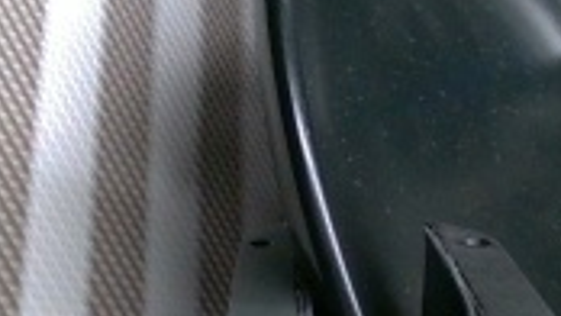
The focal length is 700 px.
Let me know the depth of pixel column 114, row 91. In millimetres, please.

139 mm.

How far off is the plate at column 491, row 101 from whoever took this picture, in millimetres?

190 mm, roughly.

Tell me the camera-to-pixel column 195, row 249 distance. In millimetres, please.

It's roughly 139 mm from the lens.

